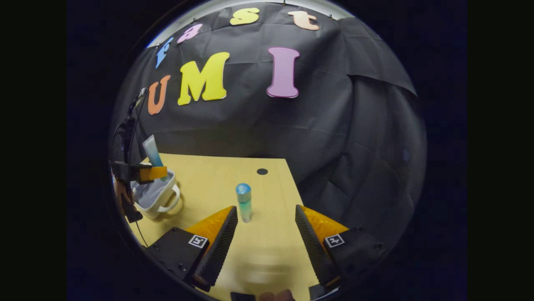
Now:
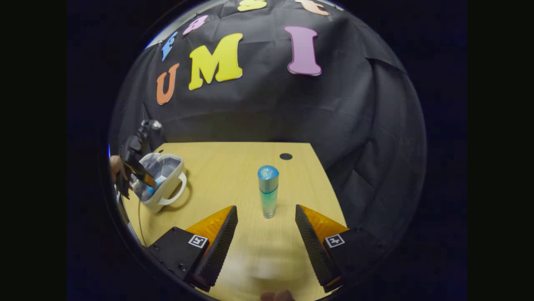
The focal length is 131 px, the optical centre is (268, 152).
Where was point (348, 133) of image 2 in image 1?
[322, 149]
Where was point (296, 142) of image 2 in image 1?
[272, 158]
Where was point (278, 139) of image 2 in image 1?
[256, 154]
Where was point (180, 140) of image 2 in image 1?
[168, 151]
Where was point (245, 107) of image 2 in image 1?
[227, 126]
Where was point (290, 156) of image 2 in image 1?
[266, 171]
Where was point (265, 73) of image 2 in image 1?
[247, 95]
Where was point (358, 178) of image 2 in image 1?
[333, 188]
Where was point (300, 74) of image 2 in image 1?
[278, 97]
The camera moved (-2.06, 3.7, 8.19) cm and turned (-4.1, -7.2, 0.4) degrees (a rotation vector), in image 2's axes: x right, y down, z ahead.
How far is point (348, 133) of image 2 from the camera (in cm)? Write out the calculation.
In image 1: (322, 149)
Lens distortion: too large to triangulate
Depth ≈ 57.1 cm
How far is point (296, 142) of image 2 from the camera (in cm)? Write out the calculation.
In image 1: (272, 158)
Lens distortion: small
With the camera's turn undone = (272, 158) rotated by (4.1, 7.2, -0.4) degrees = (289, 149)
Disparity in x = 289 - 296 = -7 px, too small to triangulate
Depth ≈ 63.3 cm
